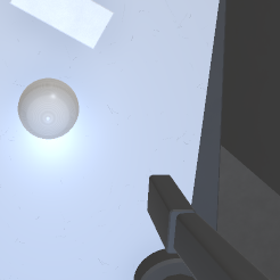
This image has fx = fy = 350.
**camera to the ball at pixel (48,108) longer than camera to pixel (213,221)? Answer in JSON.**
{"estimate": false}

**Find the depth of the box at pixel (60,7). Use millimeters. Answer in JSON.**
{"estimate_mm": 253}

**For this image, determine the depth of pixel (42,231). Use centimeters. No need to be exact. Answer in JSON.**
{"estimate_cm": 39}

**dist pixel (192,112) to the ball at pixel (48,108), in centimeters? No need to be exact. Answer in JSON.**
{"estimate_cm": 16}

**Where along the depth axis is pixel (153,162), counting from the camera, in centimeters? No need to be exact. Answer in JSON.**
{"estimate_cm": 39}

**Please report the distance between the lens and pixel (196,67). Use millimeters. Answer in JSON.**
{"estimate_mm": 359}

